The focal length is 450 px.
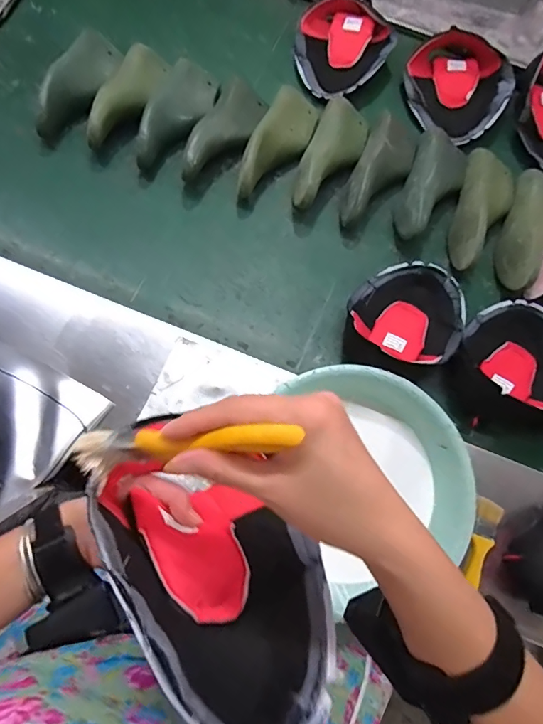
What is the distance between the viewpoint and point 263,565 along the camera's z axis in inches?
13.98

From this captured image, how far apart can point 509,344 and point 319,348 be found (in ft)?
1.039

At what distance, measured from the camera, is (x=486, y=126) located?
0.848 meters

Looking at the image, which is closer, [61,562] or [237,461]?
[237,461]

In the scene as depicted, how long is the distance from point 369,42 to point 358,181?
0.346 meters

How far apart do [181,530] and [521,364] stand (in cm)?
63.8

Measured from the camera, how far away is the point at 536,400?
71.7 cm

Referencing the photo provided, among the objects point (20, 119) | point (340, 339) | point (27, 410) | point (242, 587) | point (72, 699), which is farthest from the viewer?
point (20, 119)

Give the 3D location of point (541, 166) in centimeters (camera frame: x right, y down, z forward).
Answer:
(50.5, -36.6, 84.2)

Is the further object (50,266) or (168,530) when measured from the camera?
(50,266)

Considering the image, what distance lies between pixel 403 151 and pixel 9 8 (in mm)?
844

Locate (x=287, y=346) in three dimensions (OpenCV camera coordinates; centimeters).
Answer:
(2.7, -2.6, 76.7)

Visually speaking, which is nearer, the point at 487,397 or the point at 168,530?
the point at 168,530

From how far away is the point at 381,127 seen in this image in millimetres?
830

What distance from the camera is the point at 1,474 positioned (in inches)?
25.41

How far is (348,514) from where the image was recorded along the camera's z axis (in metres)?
0.232

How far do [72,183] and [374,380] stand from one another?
2.192ft

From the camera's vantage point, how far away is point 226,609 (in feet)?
1.013

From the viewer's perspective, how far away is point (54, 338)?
73.0 centimetres

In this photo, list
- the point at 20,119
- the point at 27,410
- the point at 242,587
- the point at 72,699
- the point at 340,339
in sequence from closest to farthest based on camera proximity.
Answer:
the point at 72,699 < the point at 242,587 < the point at 27,410 < the point at 340,339 < the point at 20,119

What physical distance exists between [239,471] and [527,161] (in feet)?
2.953

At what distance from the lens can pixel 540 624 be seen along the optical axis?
0.644 metres

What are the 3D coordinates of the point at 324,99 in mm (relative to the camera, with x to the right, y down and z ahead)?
(103, -513, 879)
